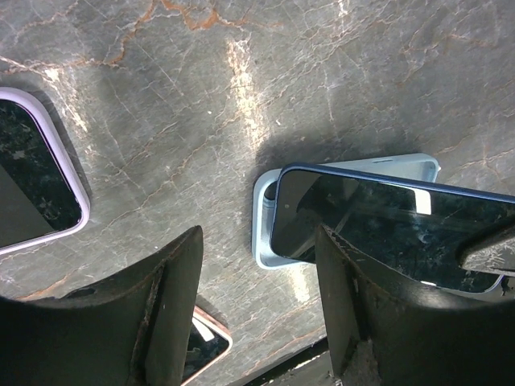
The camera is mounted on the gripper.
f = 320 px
1. Using camera axes x right, y down, z forward, what displacement in centimeters would take the gripper's fingertips to the phone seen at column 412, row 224?
(8.9, -0.1, 3.4)
